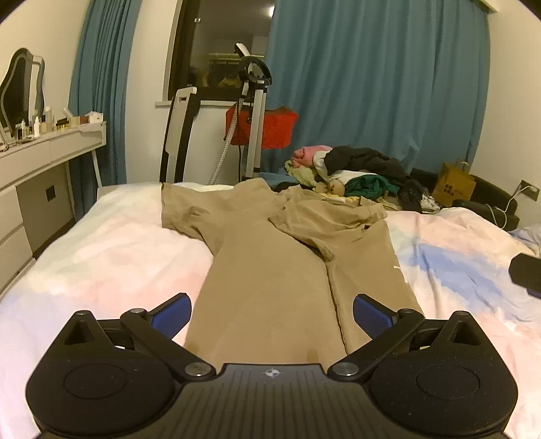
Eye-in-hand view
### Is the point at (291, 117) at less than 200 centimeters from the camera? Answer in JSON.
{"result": true}

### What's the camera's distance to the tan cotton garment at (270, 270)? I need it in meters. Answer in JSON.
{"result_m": 0.381}

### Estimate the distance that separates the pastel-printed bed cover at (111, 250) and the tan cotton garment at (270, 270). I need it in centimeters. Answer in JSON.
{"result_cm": 27.6}

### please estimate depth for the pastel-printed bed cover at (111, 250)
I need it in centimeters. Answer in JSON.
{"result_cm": 36.8}

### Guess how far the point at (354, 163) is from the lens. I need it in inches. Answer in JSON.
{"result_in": 48.3}

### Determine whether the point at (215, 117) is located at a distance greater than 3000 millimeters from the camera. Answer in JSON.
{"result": false}

